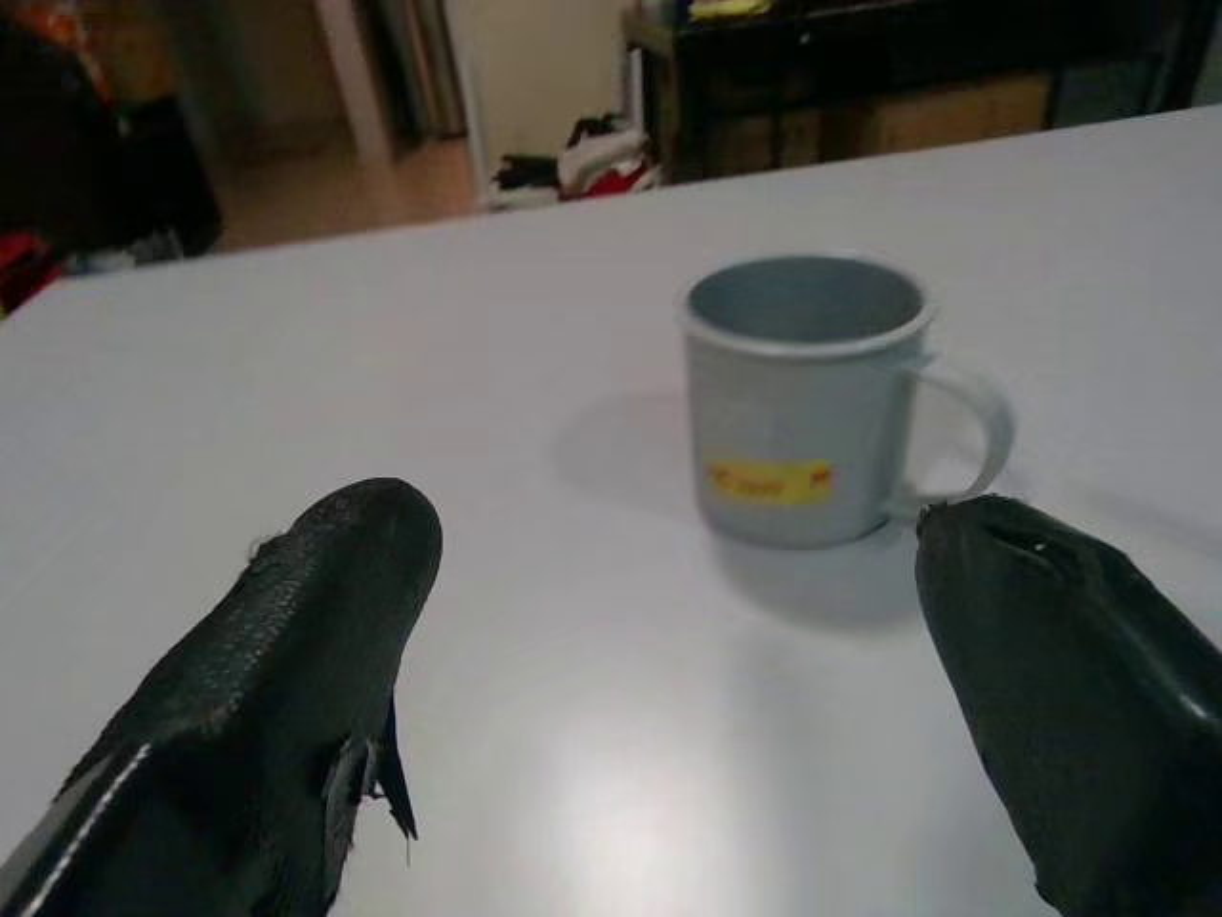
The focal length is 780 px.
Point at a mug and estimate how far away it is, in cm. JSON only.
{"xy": [814, 404], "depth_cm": 23.5}
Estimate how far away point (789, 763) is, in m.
0.210
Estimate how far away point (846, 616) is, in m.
0.250
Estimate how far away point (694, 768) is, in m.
0.212
